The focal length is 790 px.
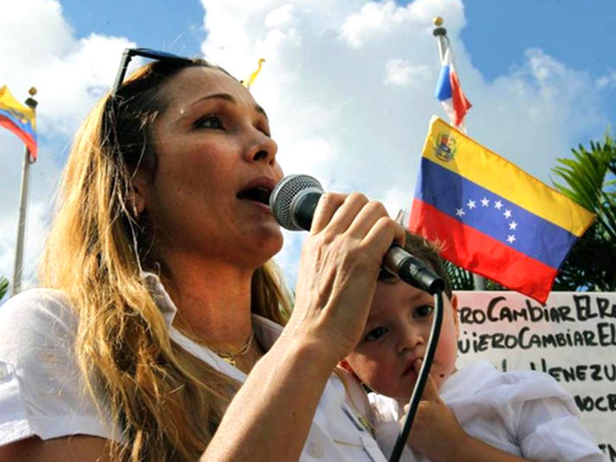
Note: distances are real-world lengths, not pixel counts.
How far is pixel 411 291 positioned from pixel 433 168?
3.90 meters

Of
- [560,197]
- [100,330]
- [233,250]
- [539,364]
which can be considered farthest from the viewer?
[560,197]

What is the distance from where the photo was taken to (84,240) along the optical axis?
6.66 feet

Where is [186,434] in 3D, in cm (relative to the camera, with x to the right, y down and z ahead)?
(-23, 39, 151)

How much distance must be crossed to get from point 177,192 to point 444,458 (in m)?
1.01

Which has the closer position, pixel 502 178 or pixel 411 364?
pixel 411 364

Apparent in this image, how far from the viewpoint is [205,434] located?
1.54 meters

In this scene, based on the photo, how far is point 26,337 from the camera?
4.94ft

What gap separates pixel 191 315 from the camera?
6.76ft

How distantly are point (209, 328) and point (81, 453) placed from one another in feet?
2.40

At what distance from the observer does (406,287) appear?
236cm

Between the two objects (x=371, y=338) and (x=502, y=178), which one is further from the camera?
(x=502, y=178)

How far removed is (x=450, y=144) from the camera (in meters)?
6.30

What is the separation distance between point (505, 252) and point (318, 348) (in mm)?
4757

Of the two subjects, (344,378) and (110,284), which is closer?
(110,284)

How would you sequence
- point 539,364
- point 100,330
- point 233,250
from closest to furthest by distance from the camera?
point 100,330
point 233,250
point 539,364

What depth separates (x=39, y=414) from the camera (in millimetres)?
1401

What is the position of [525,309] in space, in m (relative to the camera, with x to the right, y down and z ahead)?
(1.19, 0.42, 4.27)

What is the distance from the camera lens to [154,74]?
2293 mm

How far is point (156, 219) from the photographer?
210 centimetres

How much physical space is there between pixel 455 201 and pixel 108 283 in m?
4.55

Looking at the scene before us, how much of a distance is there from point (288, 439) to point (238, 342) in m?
0.92

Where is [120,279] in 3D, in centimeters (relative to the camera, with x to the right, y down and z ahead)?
(-44, 11, 184)
